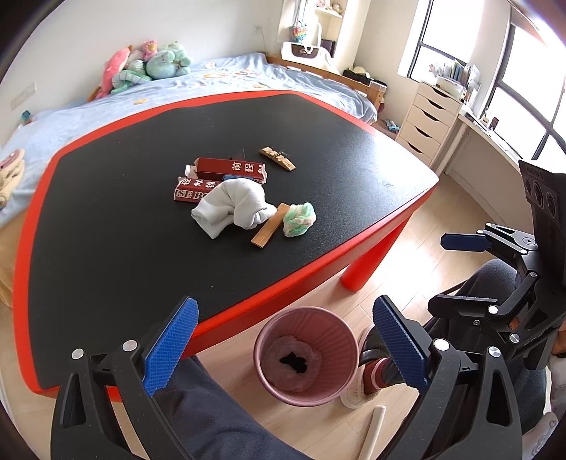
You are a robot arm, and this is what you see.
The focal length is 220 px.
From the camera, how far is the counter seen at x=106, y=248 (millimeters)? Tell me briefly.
Maybe 159 millimetres.

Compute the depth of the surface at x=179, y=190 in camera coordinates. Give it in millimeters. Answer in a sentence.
That's 204 millimetres.

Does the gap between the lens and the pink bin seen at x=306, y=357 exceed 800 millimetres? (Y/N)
N

